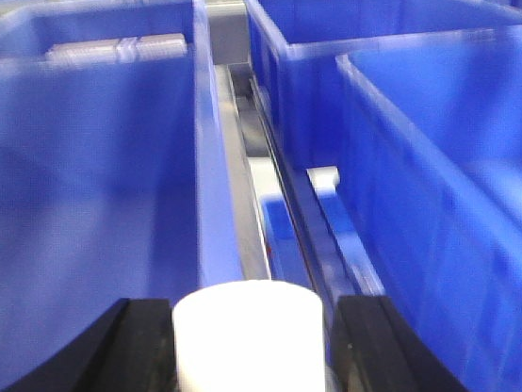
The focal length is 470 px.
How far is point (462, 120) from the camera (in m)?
0.583
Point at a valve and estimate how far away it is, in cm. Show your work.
Location: (249, 351)
Opposite edges: (177, 367), (324, 356)
Apparent size = √((324 − 177)² + (367 − 356)²) = 147 px
True size ≈ 3.0 cm
Distance = focal length × true size ÷ apparent size = 470 × 3.0 ÷ 147 = 9.6 cm
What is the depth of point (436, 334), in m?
0.341
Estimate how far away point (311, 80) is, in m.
0.560
